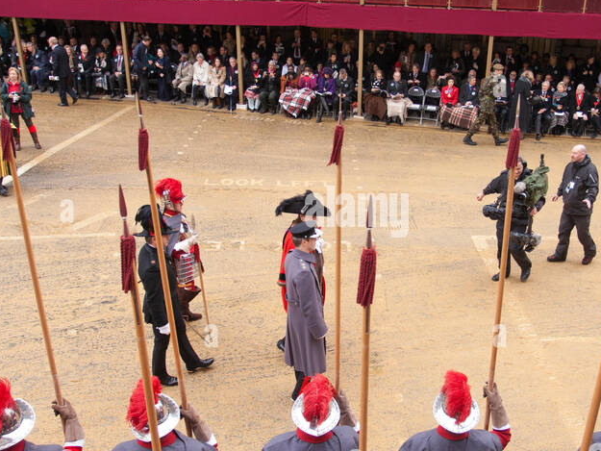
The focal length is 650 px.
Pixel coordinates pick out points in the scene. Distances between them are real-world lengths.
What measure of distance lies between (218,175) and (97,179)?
225 cm

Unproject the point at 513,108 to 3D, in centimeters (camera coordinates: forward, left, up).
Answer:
(1560, -521, 285)

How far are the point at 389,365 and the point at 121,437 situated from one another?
9.29 feet

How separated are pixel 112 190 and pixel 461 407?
9522 millimetres

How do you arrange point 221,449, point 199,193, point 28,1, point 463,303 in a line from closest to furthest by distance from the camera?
1. point 221,449
2. point 463,303
3. point 199,193
4. point 28,1

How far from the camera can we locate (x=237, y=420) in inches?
246

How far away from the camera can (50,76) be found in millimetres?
19348

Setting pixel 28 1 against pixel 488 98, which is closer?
pixel 488 98

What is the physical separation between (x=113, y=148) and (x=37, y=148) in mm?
1601

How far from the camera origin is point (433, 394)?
6.55 meters

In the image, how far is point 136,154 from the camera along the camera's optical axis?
14361 mm

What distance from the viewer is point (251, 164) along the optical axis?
1361 cm

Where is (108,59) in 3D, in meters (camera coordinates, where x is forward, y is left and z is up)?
(19.10, 5.35, 4.65)

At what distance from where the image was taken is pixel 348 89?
56.7 feet

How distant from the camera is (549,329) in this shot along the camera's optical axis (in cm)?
768

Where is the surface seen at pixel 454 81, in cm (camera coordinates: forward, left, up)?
(1671, -401, 372)

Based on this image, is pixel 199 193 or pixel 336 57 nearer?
pixel 199 193

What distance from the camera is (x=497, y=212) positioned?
846 centimetres

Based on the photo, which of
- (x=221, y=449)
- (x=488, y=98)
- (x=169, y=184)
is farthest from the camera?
(x=488, y=98)

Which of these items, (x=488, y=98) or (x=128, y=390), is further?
(x=488, y=98)

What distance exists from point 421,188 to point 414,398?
643 cm

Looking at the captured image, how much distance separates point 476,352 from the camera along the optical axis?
722 centimetres

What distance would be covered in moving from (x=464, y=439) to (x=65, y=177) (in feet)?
35.2
